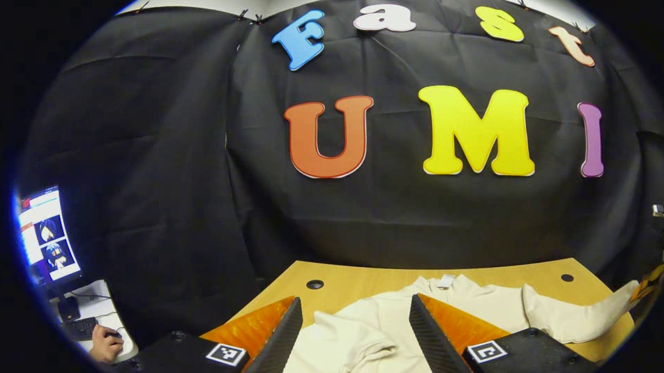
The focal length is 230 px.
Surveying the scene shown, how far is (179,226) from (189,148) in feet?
1.023

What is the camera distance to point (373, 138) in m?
0.615

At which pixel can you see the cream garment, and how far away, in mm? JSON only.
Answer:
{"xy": [395, 363], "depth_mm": 245}

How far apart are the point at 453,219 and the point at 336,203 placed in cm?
34.5

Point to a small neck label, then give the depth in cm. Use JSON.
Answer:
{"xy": [448, 280], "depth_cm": 48.9}

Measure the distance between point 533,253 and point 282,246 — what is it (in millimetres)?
874

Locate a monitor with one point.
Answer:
(45, 238)

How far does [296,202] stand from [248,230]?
26.7 cm

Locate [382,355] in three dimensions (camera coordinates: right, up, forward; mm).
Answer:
(72, -308, 253)

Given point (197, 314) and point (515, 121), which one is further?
point (197, 314)

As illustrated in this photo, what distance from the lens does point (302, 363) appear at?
280 millimetres

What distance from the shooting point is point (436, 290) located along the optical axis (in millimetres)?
456

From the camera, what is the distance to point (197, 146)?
2.296ft

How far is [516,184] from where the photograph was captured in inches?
18.09

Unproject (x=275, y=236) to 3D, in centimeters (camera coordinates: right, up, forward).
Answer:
(-21.0, -20.4, 78.3)

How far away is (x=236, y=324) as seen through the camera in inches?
3.52

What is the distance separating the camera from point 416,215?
580mm

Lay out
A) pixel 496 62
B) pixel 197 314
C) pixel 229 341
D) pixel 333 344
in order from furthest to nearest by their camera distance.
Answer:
pixel 197 314, pixel 496 62, pixel 333 344, pixel 229 341

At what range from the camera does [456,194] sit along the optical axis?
0.527 meters

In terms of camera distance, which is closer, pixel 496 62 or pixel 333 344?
pixel 333 344
